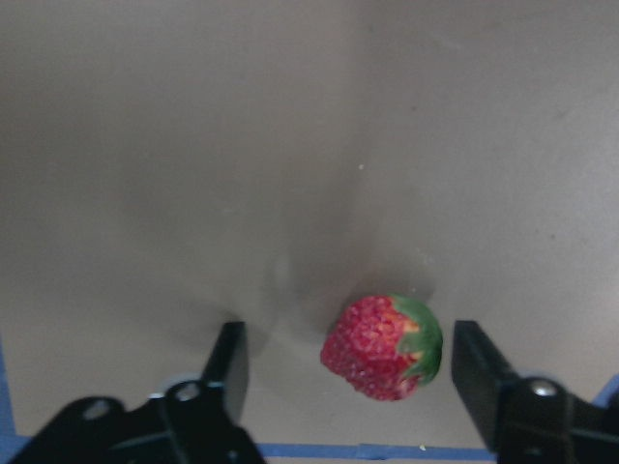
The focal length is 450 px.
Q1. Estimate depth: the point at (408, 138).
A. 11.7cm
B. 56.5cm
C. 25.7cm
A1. A

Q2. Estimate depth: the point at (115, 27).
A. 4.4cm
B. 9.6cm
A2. B

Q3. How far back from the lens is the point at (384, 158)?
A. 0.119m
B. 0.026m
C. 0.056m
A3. A

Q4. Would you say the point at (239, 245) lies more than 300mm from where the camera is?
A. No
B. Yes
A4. A

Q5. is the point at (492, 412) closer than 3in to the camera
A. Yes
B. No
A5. B

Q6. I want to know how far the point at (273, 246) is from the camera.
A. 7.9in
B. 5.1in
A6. B

